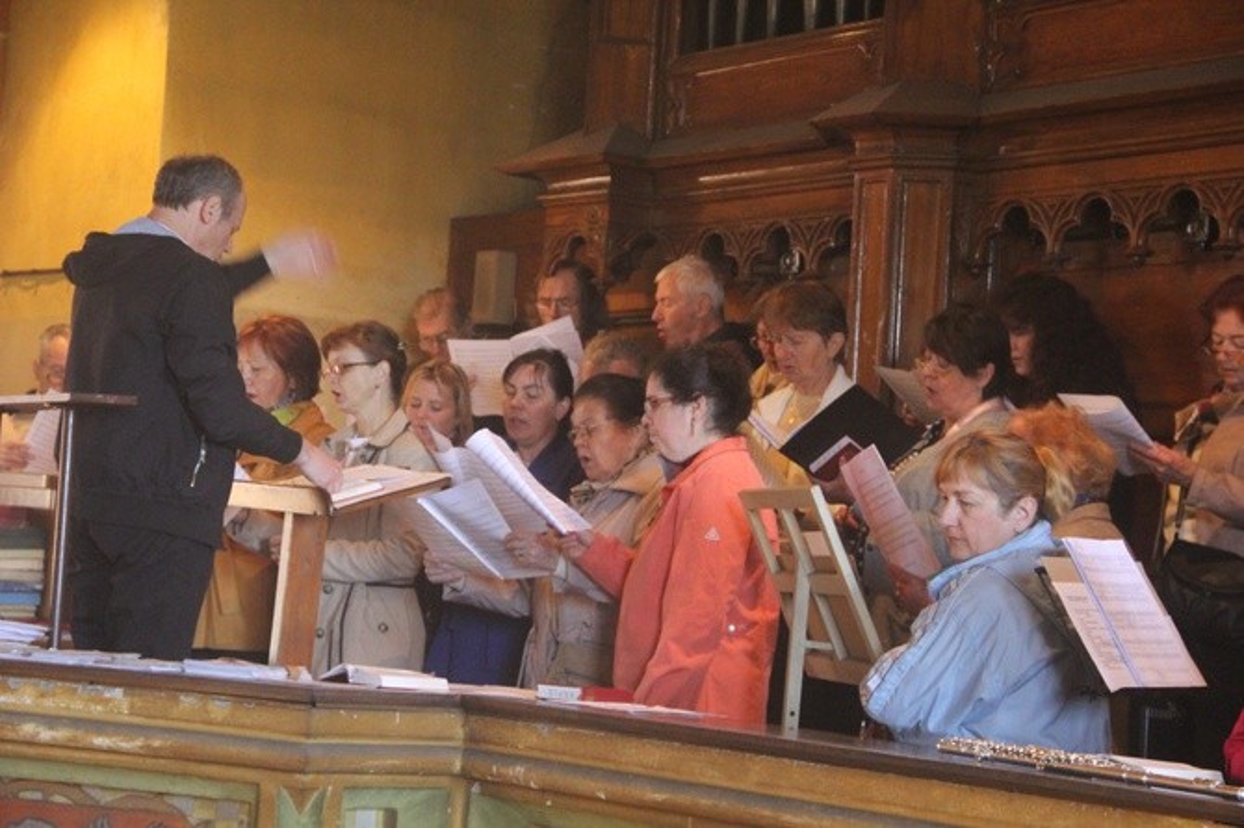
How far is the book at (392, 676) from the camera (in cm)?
339.9
